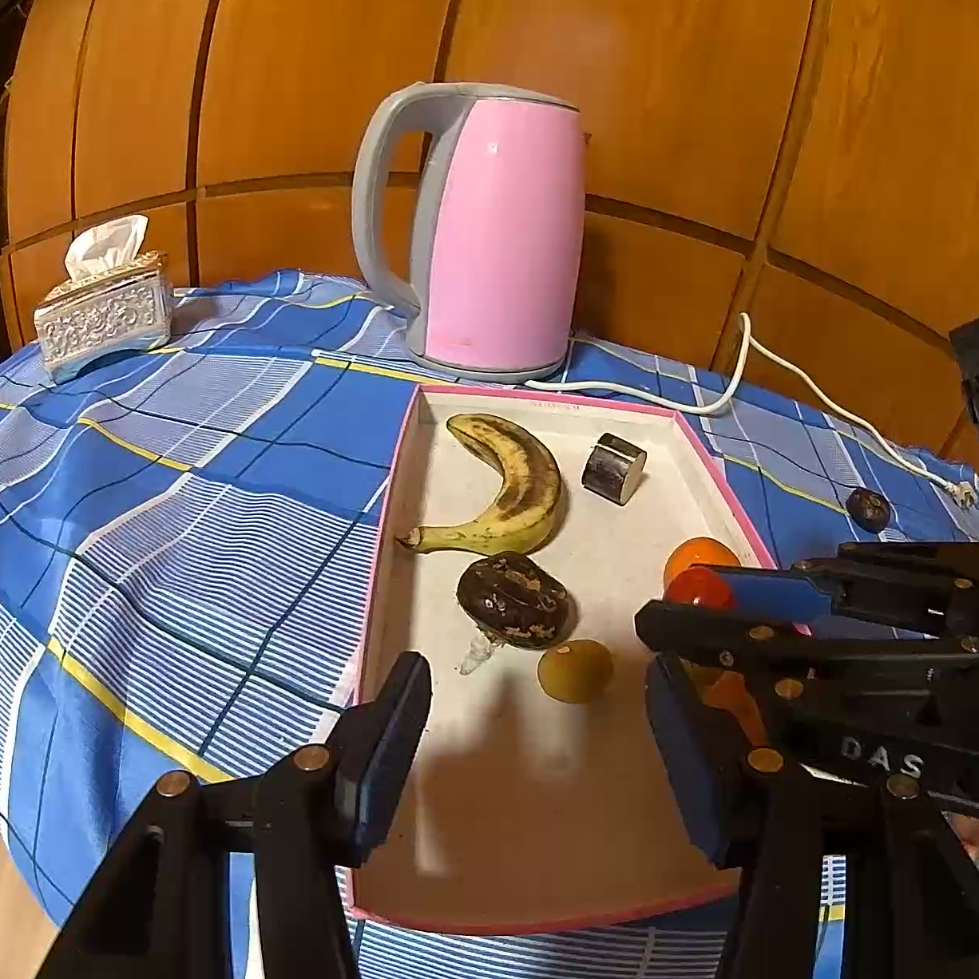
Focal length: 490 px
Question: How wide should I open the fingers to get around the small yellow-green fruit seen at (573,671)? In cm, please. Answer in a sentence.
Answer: The physical width of the small yellow-green fruit seen at (573,671) comes out to 3.0 centimetres.

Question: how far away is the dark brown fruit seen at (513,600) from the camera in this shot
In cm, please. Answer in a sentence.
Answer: From the viewpoint of this photo, the dark brown fruit seen at (513,600) is 18.3 centimetres away.

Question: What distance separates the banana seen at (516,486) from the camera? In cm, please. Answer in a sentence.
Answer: The picture puts the banana seen at (516,486) at a depth of 25.3 centimetres.

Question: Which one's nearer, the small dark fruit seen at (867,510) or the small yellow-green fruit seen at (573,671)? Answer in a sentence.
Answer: In the comparison between the small dark fruit seen at (867,510) and the small yellow-green fruit seen at (573,671), the closer to the camera is the small yellow-green fruit.

